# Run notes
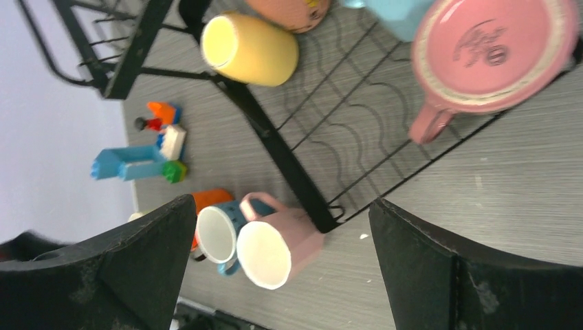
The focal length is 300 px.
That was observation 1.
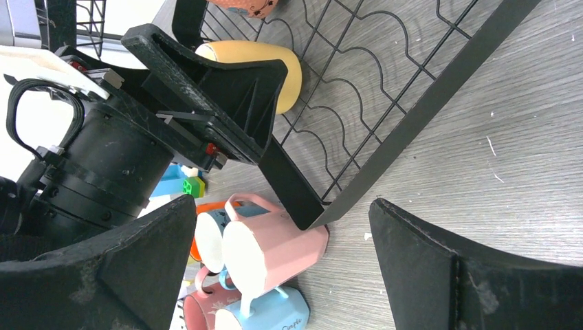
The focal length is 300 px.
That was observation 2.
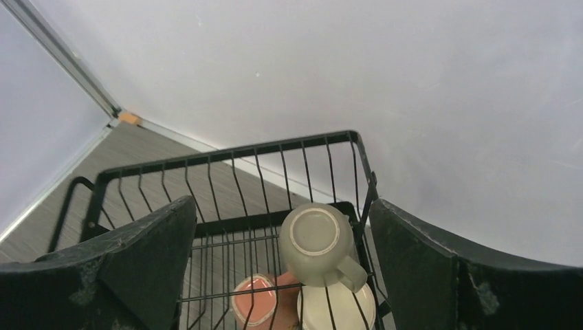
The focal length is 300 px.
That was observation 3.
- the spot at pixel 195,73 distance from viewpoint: 17.4 inches
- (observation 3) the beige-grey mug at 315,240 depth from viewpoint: 9.2 inches
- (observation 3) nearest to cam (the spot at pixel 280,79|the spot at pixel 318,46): The spot at pixel 318,46
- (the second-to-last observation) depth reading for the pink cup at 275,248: 12.0 inches
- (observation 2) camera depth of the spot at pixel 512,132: 8.8 inches
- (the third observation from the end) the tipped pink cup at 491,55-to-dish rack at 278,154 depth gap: 8.3 inches
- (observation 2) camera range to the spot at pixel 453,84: 8.3 inches
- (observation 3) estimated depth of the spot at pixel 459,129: 11.5 inches
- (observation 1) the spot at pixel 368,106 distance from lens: 13.9 inches
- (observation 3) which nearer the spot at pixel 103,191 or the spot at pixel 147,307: The spot at pixel 147,307
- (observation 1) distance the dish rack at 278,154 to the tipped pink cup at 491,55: 10.1 inches
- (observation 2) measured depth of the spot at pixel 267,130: 8.1 inches
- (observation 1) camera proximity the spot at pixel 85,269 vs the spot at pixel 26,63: The spot at pixel 85,269
